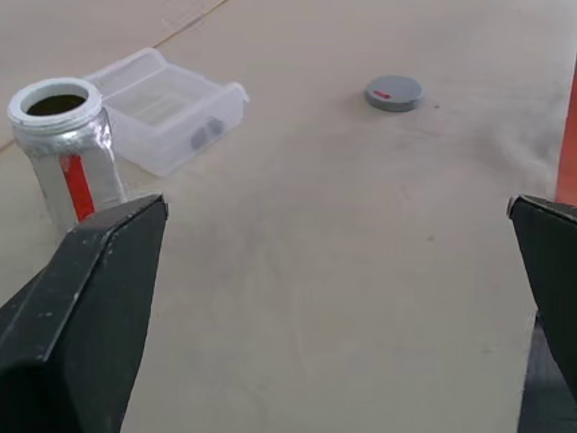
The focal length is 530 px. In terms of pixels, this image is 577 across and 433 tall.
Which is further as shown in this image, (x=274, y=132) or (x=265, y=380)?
(x=274, y=132)

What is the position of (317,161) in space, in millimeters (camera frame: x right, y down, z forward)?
(21, -41, 384)

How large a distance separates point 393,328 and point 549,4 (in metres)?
0.500

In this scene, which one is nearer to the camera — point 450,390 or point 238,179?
point 450,390

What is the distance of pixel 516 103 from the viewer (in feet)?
1.435

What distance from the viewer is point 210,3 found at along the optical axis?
1.956ft

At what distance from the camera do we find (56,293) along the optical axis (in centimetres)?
6.6

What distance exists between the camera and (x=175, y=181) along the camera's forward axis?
0.367m

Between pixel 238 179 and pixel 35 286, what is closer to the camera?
pixel 35 286

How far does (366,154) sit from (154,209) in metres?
0.306

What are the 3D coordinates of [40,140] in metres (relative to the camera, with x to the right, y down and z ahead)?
(-0.117, -0.036, 0.245)

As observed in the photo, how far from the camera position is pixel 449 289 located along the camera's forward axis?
0.977 ft

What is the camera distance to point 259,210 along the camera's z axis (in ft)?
1.135

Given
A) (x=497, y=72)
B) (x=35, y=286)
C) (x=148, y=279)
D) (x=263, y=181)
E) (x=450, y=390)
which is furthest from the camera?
(x=497, y=72)

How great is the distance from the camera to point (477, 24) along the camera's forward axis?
55.2cm

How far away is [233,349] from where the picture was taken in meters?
0.271

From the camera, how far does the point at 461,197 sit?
353 millimetres

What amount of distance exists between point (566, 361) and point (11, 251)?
1.035 ft

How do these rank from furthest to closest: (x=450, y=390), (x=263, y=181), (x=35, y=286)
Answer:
(x=263, y=181), (x=450, y=390), (x=35, y=286)

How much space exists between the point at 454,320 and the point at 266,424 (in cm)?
11.4

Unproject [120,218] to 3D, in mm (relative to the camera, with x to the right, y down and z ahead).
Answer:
(-26, 0, 83)

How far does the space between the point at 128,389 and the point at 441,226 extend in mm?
282

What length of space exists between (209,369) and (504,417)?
0.141 meters
